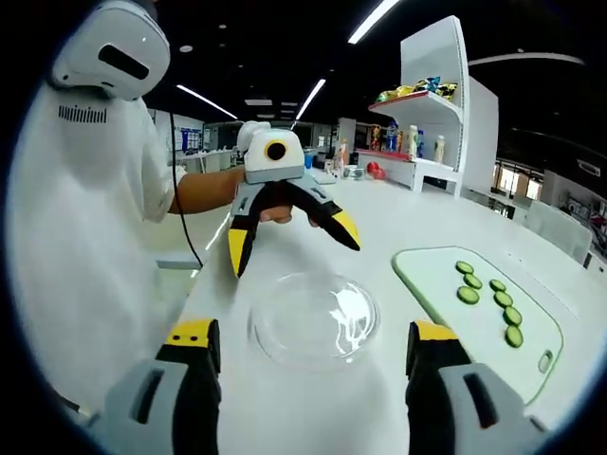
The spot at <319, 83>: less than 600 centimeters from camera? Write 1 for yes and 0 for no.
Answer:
1
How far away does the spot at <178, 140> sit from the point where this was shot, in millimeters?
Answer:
4998 millimeters
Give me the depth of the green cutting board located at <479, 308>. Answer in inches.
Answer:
6.3 inches
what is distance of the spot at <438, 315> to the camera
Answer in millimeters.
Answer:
163 millimeters
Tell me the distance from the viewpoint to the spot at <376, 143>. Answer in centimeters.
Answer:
132.8 centimeters
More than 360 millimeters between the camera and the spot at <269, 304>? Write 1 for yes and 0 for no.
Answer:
0
